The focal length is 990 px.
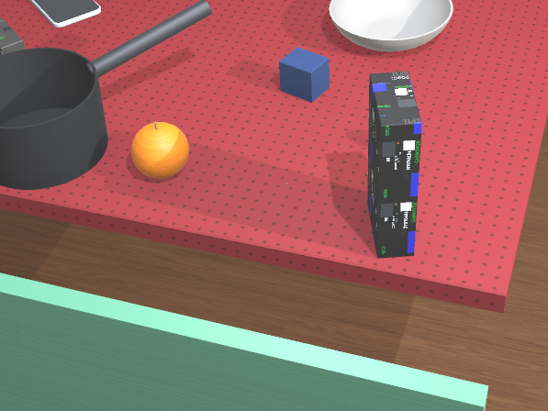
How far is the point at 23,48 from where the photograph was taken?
1294 millimetres

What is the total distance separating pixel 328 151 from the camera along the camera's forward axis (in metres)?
1.215

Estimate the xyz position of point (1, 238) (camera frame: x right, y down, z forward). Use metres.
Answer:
(-0.655, 0.081, 2.365)

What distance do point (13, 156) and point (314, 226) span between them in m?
0.362

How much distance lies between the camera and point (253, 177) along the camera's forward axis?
118.6 centimetres

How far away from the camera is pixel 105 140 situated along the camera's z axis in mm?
1234

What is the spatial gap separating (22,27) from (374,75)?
0.675 meters

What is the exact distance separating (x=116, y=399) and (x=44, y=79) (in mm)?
540

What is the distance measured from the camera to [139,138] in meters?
1.161

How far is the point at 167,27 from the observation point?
1240 millimetres

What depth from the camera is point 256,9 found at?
1475mm

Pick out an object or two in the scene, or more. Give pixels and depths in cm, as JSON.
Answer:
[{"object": "bowl", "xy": [390, 13], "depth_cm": 143.5}, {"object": "box", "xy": [393, 163], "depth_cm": 98.7}, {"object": "pot", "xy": [44, 97], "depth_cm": 129.6}, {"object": "block", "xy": [304, 74], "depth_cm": 126.9}]

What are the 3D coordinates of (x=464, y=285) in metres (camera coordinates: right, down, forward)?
(0.198, 0.083, 1.039)

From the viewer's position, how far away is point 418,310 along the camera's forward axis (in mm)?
2132

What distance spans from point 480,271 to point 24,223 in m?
1.582
